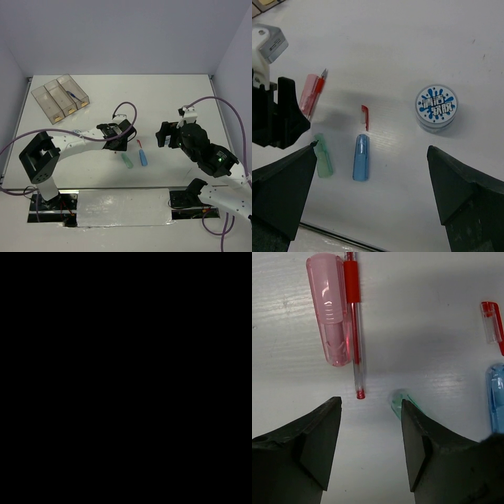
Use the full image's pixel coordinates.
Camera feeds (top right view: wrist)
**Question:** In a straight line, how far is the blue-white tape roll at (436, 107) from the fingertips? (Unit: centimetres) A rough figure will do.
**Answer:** 19 cm.

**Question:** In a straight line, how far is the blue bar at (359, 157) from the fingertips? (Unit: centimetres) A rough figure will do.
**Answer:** 23 cm.

